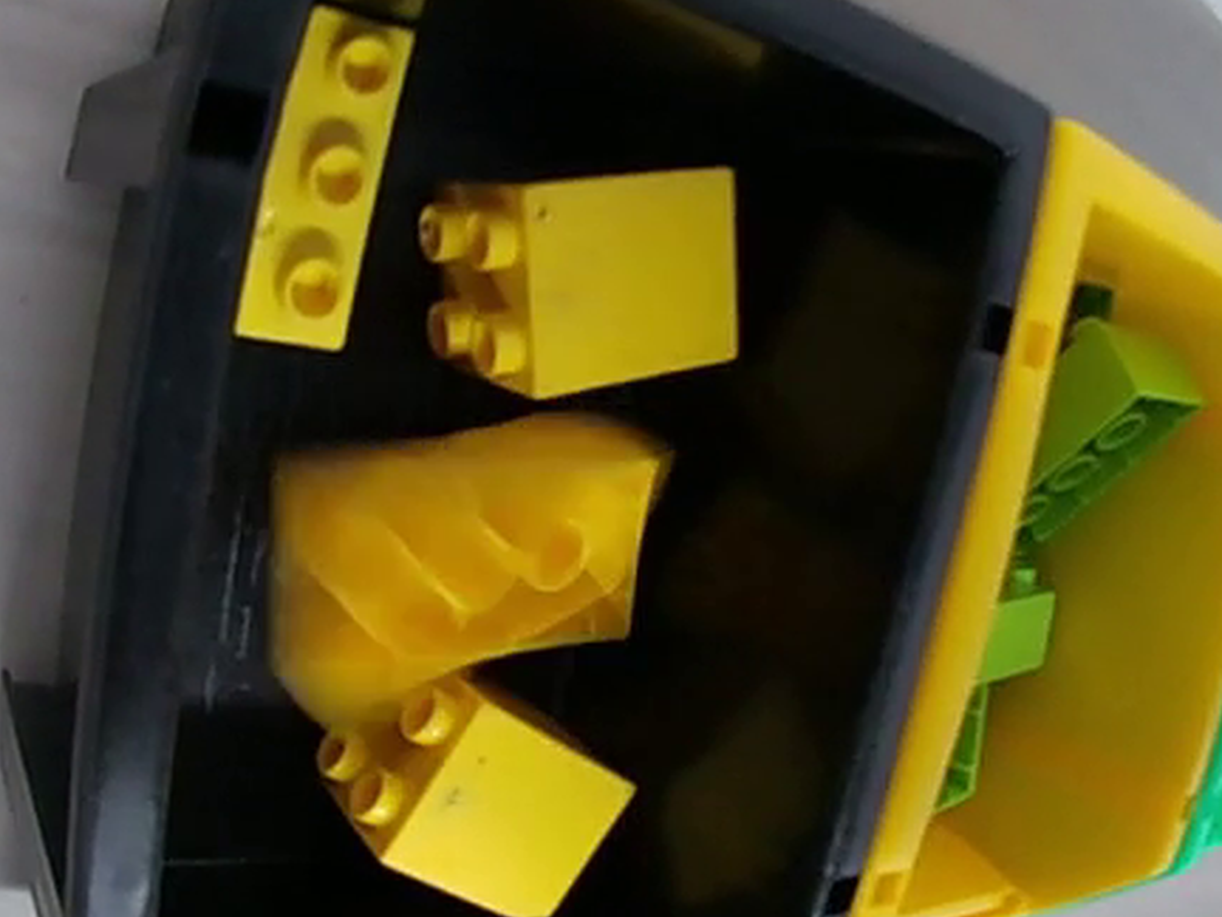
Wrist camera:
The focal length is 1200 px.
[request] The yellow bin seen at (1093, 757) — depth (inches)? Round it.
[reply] Approximately 10 inches.
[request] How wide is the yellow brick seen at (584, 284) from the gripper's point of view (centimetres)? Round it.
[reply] 3 centimetres, roughly.
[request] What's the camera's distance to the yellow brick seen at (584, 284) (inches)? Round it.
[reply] Approximately 7 inches.
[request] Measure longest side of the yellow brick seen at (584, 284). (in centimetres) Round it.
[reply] Approximately 4 centimetres.
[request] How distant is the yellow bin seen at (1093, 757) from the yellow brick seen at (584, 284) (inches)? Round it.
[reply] They're about 7 inches apart.
